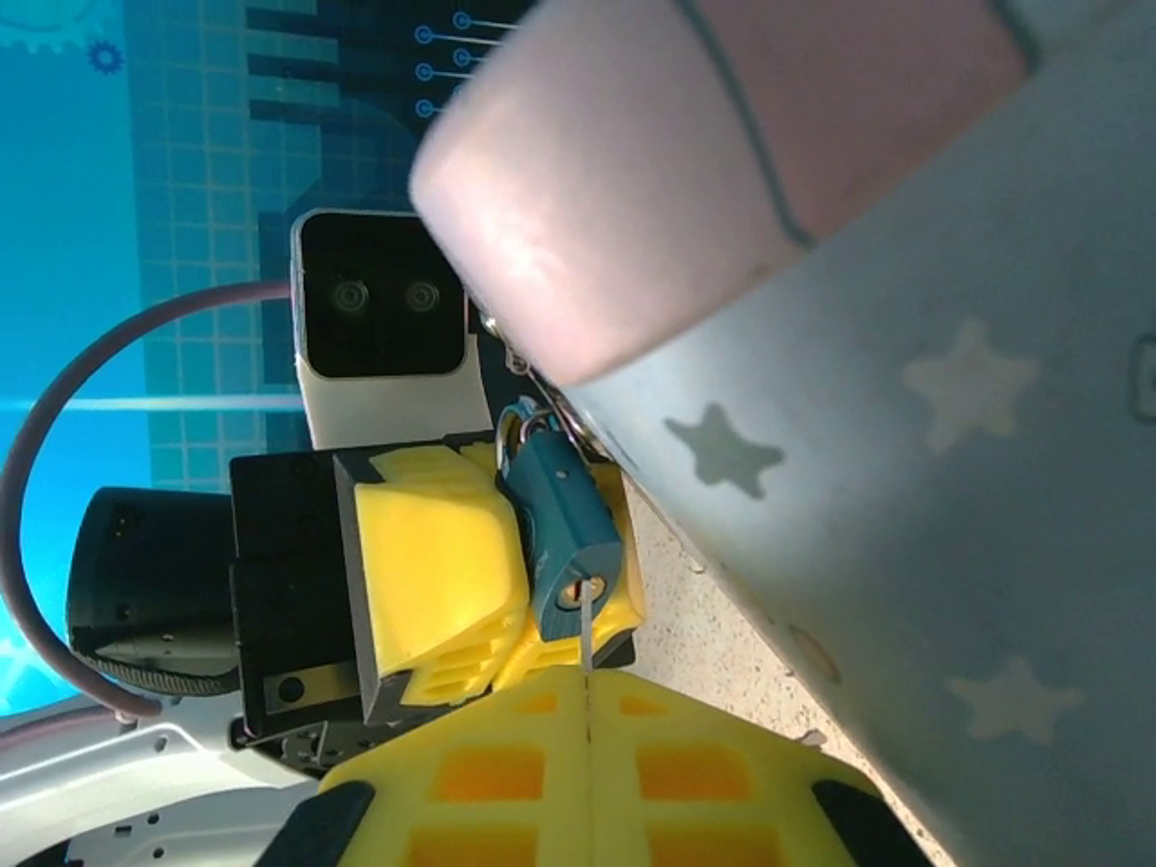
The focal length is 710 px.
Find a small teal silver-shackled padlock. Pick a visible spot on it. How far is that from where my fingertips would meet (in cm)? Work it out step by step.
Where the fingertips would meet: at (591, 703), depth ≈ 9.3 cm
Small teal silver-shackled padlock: at (575, 542), depth ≈ 11.2 cm
Forward = object depth − fingertip depth = 11.2 − 9.3 = 1.9 cm
Right of the fingertips ≈ -0.2 cm
Down from the fingertips ≈ -1.9 cm
Distance = √(forward² + right² + down²) = √(1.9² + (-0.2)² + (-1.9)²) = 2.7 cm
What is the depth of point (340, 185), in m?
0.727
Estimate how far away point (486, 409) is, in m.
0.199
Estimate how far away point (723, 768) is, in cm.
6.8
